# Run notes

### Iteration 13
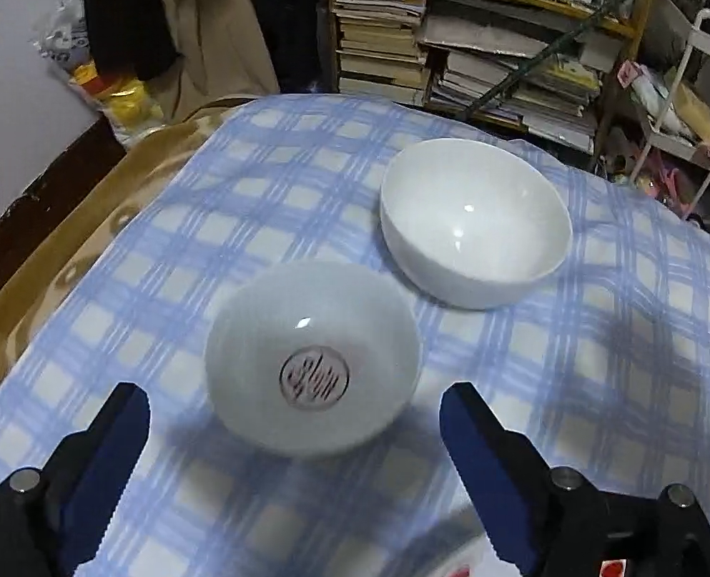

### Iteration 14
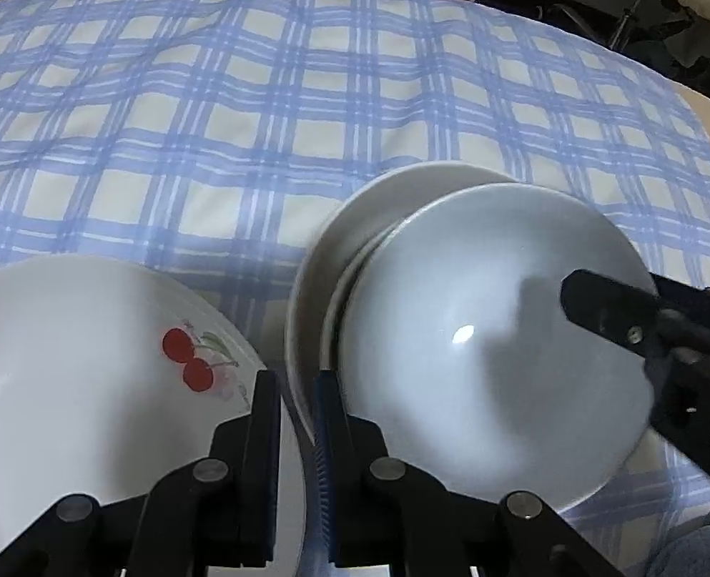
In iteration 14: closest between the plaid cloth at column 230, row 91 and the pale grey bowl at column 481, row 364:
pale grey bowl
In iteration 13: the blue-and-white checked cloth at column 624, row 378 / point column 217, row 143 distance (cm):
42.2
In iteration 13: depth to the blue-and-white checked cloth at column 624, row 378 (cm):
26.7
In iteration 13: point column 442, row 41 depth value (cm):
85.2
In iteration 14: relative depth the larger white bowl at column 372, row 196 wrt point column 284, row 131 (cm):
-7.8
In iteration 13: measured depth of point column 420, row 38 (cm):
85.9
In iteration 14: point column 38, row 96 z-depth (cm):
22.8
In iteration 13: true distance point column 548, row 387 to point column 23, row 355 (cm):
38.3
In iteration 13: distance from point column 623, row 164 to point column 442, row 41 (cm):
53.4
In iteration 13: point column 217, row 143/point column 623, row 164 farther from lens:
point column 623, row 164
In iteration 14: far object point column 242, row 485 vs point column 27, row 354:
point column 27, row 354
